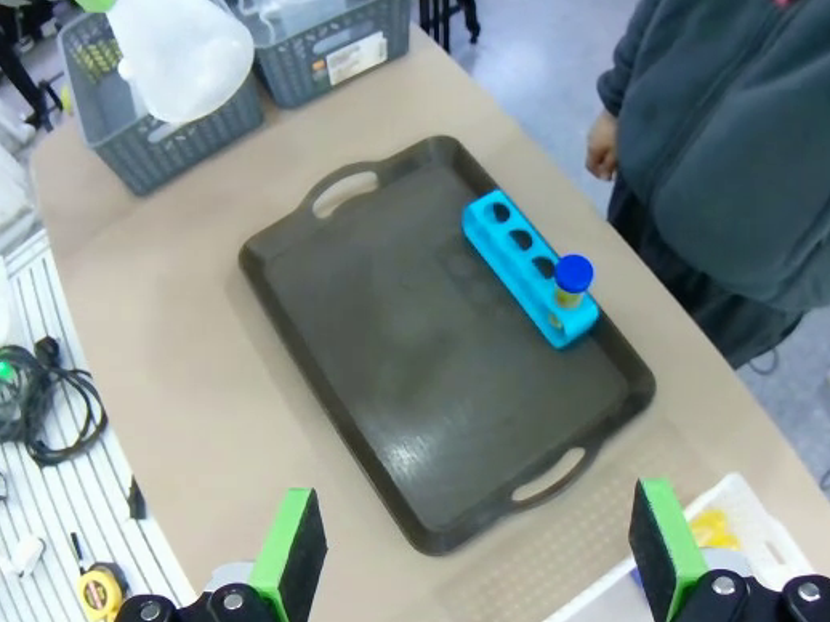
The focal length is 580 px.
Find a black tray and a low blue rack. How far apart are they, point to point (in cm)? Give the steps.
Black tray: at (433, 375), depth ≈ 57.9 cm
Low blue rack: at (511, 247), depth ≈ 56.9 cm
Difference in the image plane ≈ 14.9 cm
Depth difference = 57.9 - 56.9 = 1.0 cm
Total distance = √(difference in the image plane² + depth difference²) = √(14.9² + 1.0²) = 14.9 cm
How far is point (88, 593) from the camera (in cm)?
56.9
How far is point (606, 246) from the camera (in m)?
0.640
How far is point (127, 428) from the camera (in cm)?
55.5
